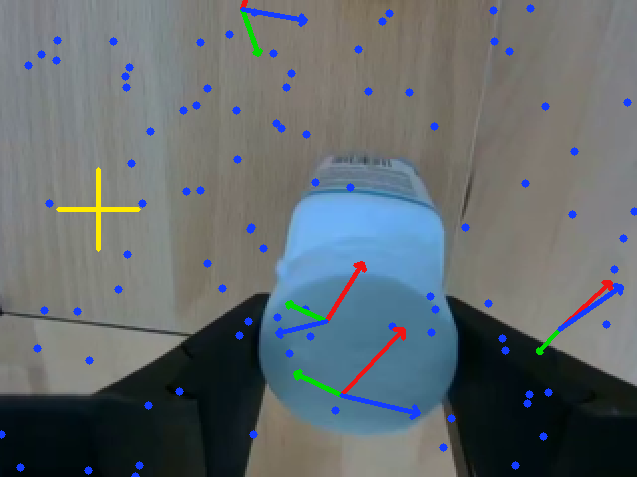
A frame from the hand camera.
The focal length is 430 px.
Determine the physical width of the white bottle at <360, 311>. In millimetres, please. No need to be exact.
34
